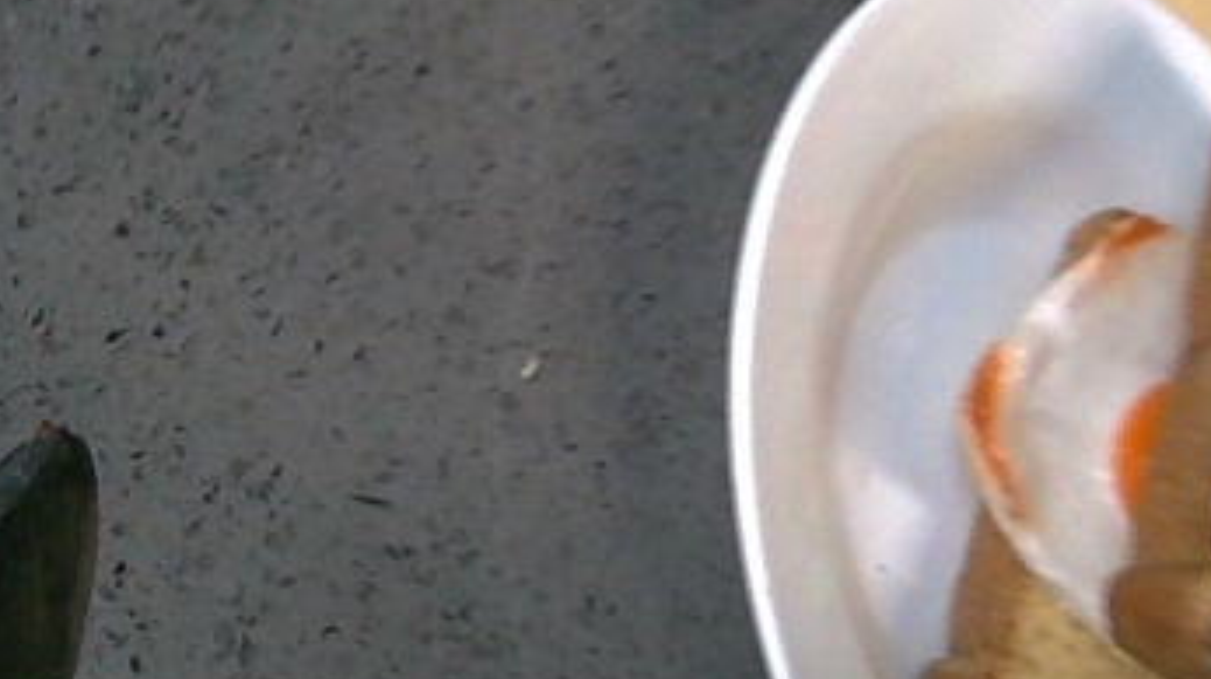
Q: is the plate at (1006,96) down or up from the fried egg in the photo? one word answer
A: up
Q: Compared with 0.014 metres, is the fried egg wider? Write 1 for yes and 0 for no.
A: 1
Q: In which direction, left or right, would the fried egg need to slide to be horizontally centred in this wrist-camera image?
A: left
